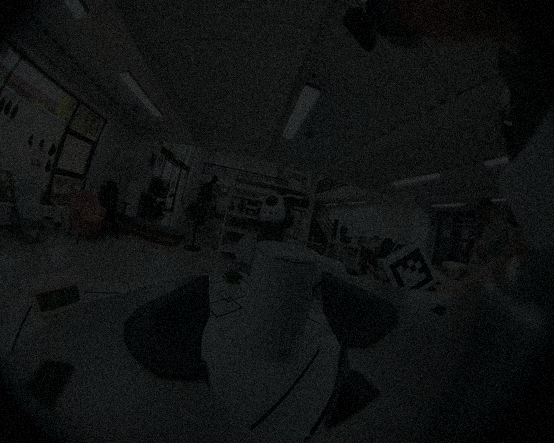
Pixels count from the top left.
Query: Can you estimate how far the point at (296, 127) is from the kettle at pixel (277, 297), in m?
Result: 2.26 metres.
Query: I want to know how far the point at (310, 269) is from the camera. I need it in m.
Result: 0.24 metres.
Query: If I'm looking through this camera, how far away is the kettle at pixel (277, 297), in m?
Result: 0.24 metres.
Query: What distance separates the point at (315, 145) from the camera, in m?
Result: 2.92 metres.
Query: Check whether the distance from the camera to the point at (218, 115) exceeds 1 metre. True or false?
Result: True.
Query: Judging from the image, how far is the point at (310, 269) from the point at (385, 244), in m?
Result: 5.43 metres.
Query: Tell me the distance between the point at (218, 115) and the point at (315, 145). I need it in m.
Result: 2.17 metres.
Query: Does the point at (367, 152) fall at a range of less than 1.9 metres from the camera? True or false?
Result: False.
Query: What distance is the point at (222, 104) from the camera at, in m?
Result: 1.83 metres.
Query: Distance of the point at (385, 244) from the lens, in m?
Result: 4.21 metres.
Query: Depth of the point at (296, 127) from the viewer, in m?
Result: 1.85 metres.
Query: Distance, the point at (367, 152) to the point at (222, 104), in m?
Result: 2.88 metres.
